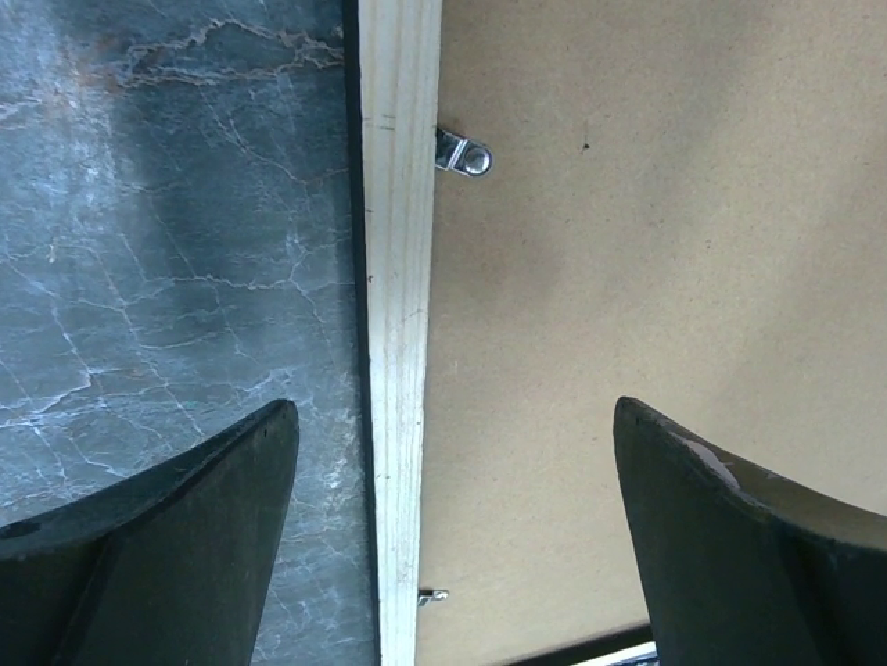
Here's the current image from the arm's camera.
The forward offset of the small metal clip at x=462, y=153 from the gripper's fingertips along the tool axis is 1.6in.
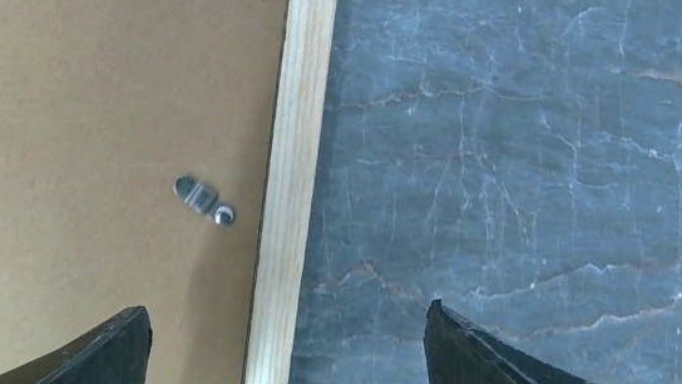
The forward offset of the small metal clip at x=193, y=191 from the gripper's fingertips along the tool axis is 2.2in.
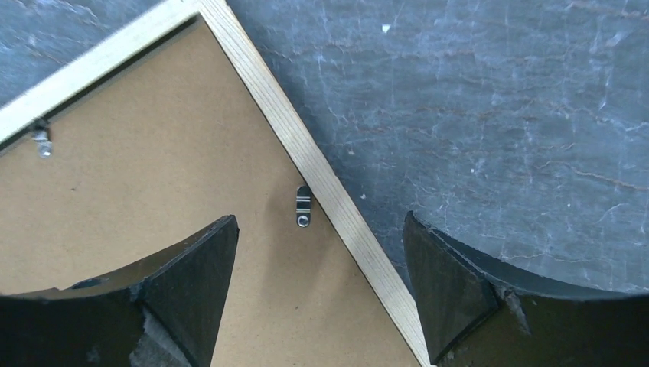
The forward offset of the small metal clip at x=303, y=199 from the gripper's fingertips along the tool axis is 1.1in.
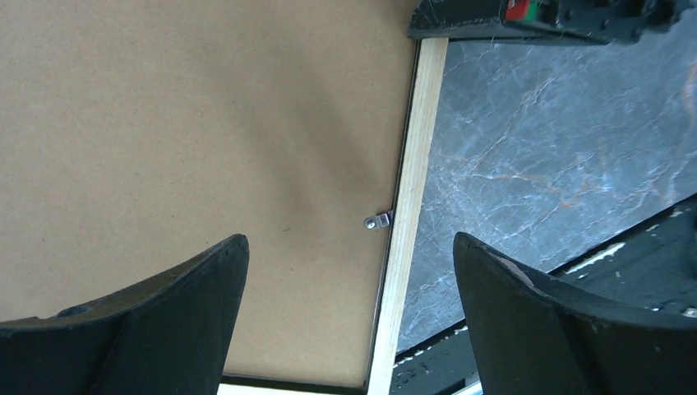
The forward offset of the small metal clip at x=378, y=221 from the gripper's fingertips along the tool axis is 2.2in.
